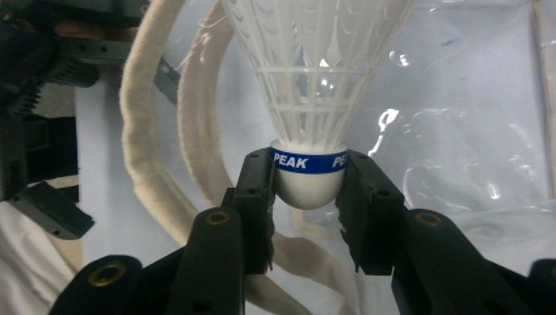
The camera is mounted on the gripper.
Need to know the nearer one: the point at (37, 295) or the point at (199, 138).
a: the point at (37, 295) b: the point at (199, 138)
b
For the log: distance between the point at (387, 209) and the point at (37, 295)?
a: 363 millimetres b: 177 millimetres c: 744 millimetres d: 86 millimetres
a
Tell me how far into the scene the point at (386, 108) sits, measured from the camera.
a: 419 millimetres b: 259 millimetres
b
Depth comparison between the point at (74, 61) and the point at (387, 209): which is farther?
a: the point at (387, 209) b: the point at (74, 61)
b
Does the point at (395, 255) appear closer to the camera than the point at (88, 176) in this picture?
a: No b: Yes
b
